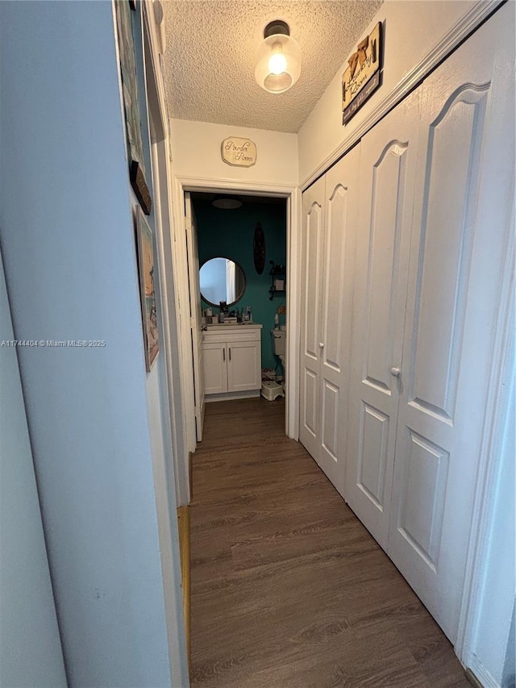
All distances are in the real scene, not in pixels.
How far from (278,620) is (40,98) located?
5.57 feet

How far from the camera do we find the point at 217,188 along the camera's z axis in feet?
7.00

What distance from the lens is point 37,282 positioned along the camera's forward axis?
1.45ft

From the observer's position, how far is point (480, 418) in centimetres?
93

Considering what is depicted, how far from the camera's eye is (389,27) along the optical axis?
1.22 meters

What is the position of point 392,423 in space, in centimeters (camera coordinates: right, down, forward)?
(63, 37, 135)

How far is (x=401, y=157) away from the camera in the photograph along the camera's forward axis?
4.01 ft

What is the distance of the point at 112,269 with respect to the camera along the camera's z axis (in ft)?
1.50

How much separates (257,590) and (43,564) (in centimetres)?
112

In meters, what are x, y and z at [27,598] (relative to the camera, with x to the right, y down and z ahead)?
(-0.37, 0.40, 0.46)

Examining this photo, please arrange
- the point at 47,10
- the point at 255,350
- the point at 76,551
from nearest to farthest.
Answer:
the point at 47,10
the point at 76,551
the point at 255,350

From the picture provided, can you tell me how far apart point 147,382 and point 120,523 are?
26 centimetres

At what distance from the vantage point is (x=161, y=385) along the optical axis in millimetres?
860

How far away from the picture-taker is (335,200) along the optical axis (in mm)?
1771

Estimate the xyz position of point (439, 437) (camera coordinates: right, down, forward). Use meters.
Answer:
(0.68, 0.35, 1.09)

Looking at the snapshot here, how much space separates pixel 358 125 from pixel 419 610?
225cm

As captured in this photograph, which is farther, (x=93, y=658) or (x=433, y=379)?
(x=433, y=379)

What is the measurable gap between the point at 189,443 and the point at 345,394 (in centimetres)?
132

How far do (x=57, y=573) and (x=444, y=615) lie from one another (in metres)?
1.38

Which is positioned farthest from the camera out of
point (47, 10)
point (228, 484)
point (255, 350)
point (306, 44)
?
point (255, 350)

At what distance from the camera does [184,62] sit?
1531 millimetres

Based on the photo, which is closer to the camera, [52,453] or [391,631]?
[52,453]

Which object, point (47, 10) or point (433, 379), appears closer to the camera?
point (47, 10)
